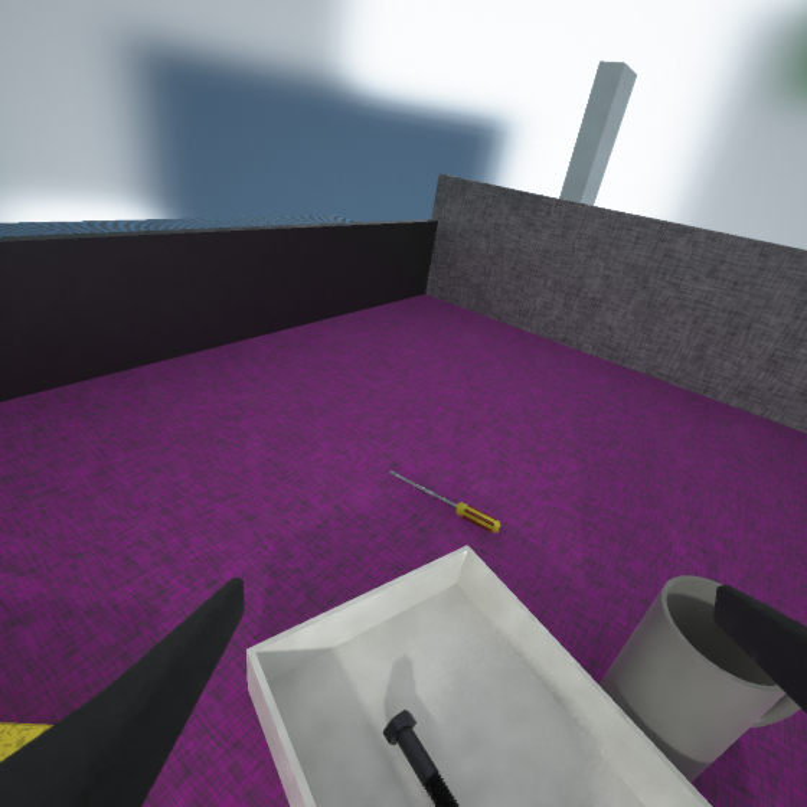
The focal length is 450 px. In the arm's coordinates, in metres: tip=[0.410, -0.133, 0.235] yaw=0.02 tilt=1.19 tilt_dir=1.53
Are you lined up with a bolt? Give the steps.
Bolt: pixel (418, 758)
Where the gripper would land if lowered straight down: below the image
Error right in the image ≈ 0.024 m
Error up in the image ≈ 0.056 m
Image right, in the arm's axes = (cos(yaw), sin(yaw)) = (cos(0.02), sin(0.02)) = (1.000, 0.020)
Image up, in the arm's axes = (-sin(yaw), cos(yaw)) = (-0.020, 1.000)
Move = error right · image right + error up · image up = 0.024 · (1.000, 0.020) + 0.056 · (-0.020, 1.000) = (0.023, 0.056) m
Target = tip + move = (0.410, -0.133) + (0.023, 0.056) = (0.433, -0.077) m
Distance to move = √(0.023² + 0.056²) = 0.061 m
Lined up (within 0.02 m)? 0.061 ≥ 0.02, so no
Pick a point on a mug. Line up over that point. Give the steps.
Mug: pixel (688, 685)
Where the gripper would land if lowered straight down: below the image
Error right in the image ≈ 0.164 m
Error up in the image ≈ 0.071 m
Image right, in the arm's axes = (cos(yaw), sin(yaw)) = (cos(0.02), sin(0.02)) = (1.000, 0.020)
Image up, in the arm's axes = (-sin(yaw), cos(yaw)) = (-0.020, 1.000)
Move = error right · image right + error up · image up = 0.164 · (1.000, 0.020) + 0.071 · (-0.020, 1.000) = (0.163, 0.074) m
Target = tip + move = (0.410, -0.133) + (0.163, 0.074) = (0.573, -0.059) m
Distance to move = √(0.163² + 0.074²) = 0.179 m
Lined up before moving (within 0.02 m)? 0.179 ≥ 0.02, so no
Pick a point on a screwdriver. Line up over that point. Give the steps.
Screwdriver: pixel (460, 509)
Where the gripper would land if lowered straight down: below the image
Error right in the image ≈ 0.075 m
Error up in the image ≈ 0.276 m
Image right, in the arm's axes = (cos(yaw), sin(yaw)) = (cos(0.02), sin(0.02)) = (1.000, 0.020)
Image up, in the arm's axes = (-sin(yaw), cos(yaw)) = (-0.020, 1.000)
Move = error right · image right + error up · image up = 0.075 · (1.000, 0.020) + 0.276 · (-0.020, 1.000) = (0.069, 0.278) m
Target = tip + move = (0.410, -0.133) + (0.069, 0.278) = (0.479, 0.145) m
Distance to move = √(0.069² + 0.278²) = 0.286 m
Lined up before moving (within 0.02 m)? 0.286 ≥ 0.02, so no
